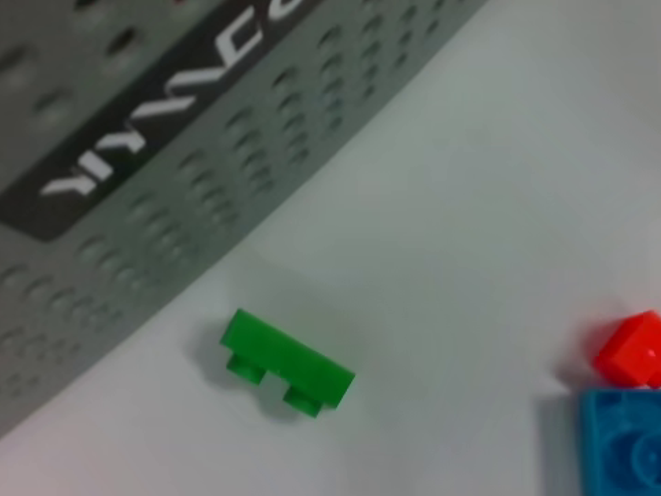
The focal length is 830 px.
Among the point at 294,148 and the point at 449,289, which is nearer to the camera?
the point at 294,148

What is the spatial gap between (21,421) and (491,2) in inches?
6.43

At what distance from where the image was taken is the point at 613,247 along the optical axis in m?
0.218

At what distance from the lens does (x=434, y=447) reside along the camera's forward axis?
0.206 meters

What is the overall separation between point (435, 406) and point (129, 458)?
7.7cm

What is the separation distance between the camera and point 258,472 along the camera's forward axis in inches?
8.09

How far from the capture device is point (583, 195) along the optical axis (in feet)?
0.724

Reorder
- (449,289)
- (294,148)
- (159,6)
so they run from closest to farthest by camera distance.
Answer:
(159,6) < (294,148) < (449,289)

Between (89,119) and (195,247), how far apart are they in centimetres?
8.3

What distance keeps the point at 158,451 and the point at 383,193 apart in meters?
0.087

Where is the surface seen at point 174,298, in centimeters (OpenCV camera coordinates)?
(-4.0, 1.3, 21.2)

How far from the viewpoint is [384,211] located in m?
0.220

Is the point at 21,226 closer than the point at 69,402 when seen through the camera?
Yes

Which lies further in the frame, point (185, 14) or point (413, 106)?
point (413, 106)

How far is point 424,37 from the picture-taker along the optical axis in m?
0.191

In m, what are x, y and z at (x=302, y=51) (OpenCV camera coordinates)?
(-0.005, -0.032, 0.137)

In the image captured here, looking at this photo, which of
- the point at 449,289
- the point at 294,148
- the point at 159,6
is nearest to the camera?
the point at 159,6

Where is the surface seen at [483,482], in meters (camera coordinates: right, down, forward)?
(0.037, 0.058, 0.205)

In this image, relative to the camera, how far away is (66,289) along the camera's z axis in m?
0.144

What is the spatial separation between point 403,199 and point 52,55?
14.3 cm

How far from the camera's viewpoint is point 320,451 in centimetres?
20.6

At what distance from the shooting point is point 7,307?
0.130 meters
